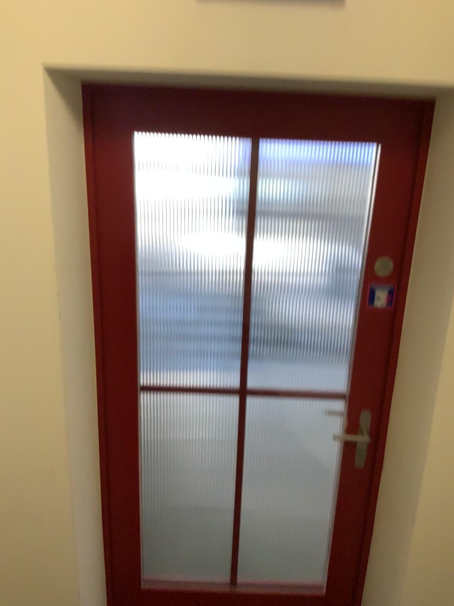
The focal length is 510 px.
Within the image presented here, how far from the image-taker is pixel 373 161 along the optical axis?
5.16 ft

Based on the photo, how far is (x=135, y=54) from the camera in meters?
1.15

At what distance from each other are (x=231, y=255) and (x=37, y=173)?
0.70 m

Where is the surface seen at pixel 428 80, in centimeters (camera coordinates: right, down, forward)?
(47, -51, 119)

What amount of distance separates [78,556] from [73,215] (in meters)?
1.06

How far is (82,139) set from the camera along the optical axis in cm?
152

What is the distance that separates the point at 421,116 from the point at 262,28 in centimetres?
61

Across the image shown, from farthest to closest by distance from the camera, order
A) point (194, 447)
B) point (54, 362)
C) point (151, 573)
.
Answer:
point (194, 447)
point (151, 573)
point (54, 362)

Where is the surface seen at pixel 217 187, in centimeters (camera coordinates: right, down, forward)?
(-3, -36, 163)

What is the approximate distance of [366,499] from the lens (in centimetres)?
193

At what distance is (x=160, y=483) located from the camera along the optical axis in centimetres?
305

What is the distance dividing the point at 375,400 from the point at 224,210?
85 cm

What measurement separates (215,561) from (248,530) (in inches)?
9.7

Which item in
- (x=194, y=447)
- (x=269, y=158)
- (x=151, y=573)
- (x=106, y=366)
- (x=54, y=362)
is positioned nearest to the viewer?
(x=54, y=362)

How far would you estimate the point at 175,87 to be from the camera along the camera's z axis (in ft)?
4.83

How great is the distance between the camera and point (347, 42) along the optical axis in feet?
3.77

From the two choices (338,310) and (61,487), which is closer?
(61,487)

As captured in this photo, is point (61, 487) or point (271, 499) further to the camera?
point (271, 499)

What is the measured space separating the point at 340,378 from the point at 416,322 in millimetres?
1424

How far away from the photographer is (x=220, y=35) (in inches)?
45.1

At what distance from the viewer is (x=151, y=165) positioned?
1.59 metres

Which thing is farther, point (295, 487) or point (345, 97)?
point (295, 487)

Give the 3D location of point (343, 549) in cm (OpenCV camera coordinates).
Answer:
(45, 97, 200)
